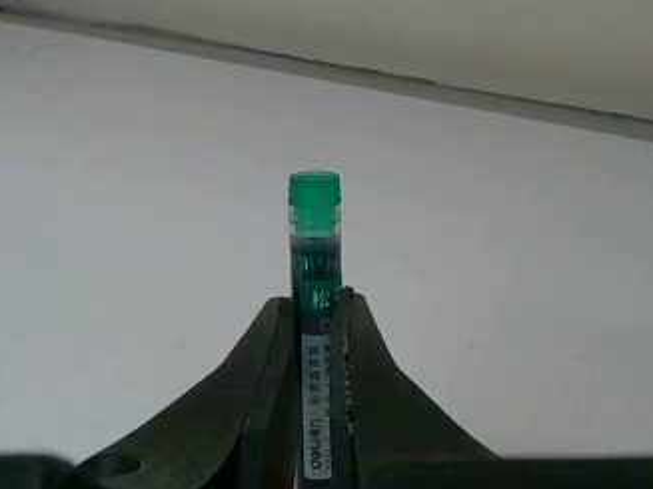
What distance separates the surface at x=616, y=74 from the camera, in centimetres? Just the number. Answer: 42.6
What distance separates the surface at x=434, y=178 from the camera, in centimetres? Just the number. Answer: 44.8
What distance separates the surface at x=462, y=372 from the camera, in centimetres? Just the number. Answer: 36.2
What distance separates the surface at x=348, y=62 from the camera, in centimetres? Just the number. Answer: 56.3
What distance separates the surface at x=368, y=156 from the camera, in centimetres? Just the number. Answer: 48.1
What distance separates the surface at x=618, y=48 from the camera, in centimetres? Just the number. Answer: 40.9
